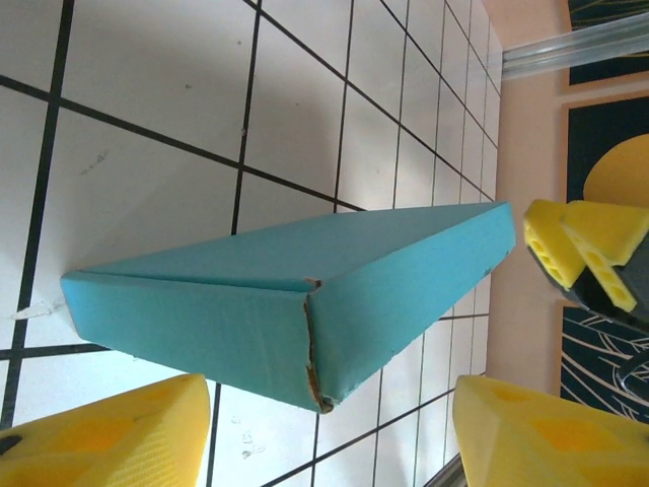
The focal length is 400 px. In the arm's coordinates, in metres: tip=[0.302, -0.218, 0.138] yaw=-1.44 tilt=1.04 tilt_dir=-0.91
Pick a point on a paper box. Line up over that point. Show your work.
Paper box: at (255, 325)
Spot straight below the gripper: (284, 380)
Offset right in the picture ~ -0.006 m
Offset up in the picture ~ 0.015 m
Picture right, in the arm's axes = (cos(yaw), sin(yaw)) = (cos(-1.44), sin(-1.44)) = (0.130, -0.991)
Picture up, in the arm's axes = (-sin(yaw), cos(yaw)) = (0.991, 0.130)
Move = offset right * picture right + offset up * picture up = -0.006 * (0.130, -0.991) + 0.015 * (0.991, 0.130) = (0.014, 0.008) m
Target = tip + move = (0.302, -0.218) + (0.014, 0.008) = (0.316, -0.210) m
Length of the move = sqrt(0.014**2 + 0.008**2) = 0.016 m
Already lined up (within 0.02 m)? 0.016 < 0.02, so yes
